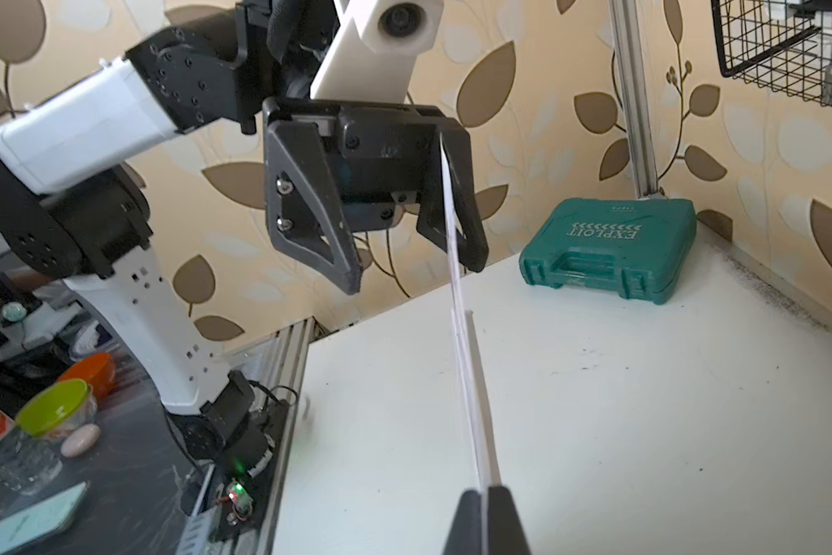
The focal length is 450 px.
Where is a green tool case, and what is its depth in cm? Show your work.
Pixel: (619, 246)
Edges: (539, 231), (686, 254)
Span in the image = sqrt((686 - 539)^2 + (254 - 231)^2) = 149 px
Actual span ≈ 23.8 cm
Distance = focal length * actual span / span in the image = 450 * 23.8 / 149 = 71.9 cm
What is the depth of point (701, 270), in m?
0.651
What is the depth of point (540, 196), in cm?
92.6
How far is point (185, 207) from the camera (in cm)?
79.8
